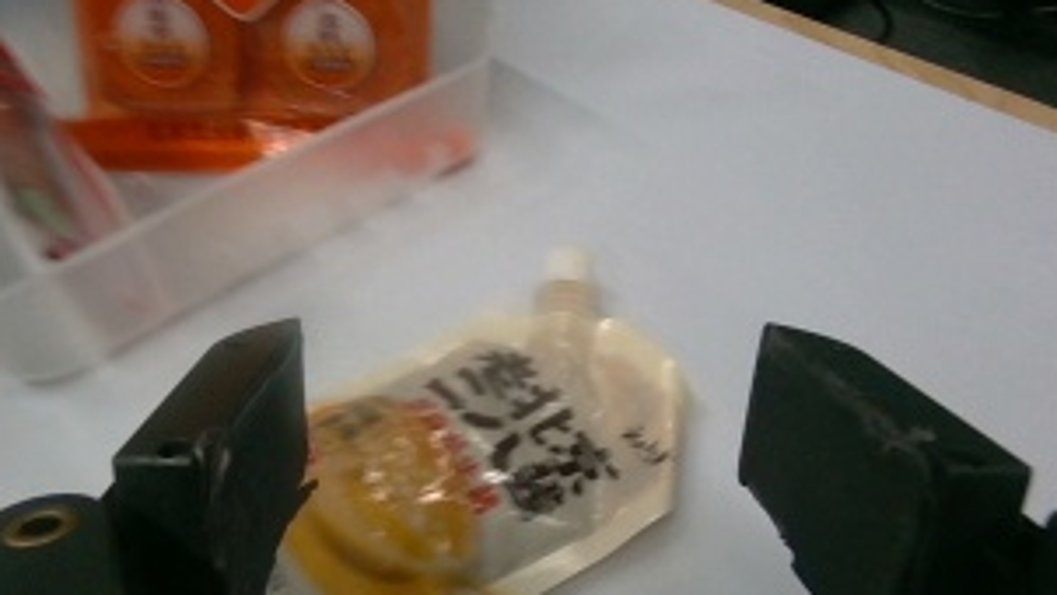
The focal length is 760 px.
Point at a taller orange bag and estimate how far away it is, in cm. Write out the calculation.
Position in the image: (253, 22)
Endpoints: (82, 47), (428, 47)
Size in pixels = 428 − 82 = 346 px
Physical size ≈ 14.2 cm
Depth = focal length × physical size / size in pixels = 760 × 14.2 / 346 = 31.2 cm
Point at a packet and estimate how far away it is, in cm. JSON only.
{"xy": [495, 456], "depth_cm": 21.6}
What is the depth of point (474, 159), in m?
0.33
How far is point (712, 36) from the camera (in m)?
0.39
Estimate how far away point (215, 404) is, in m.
0.08
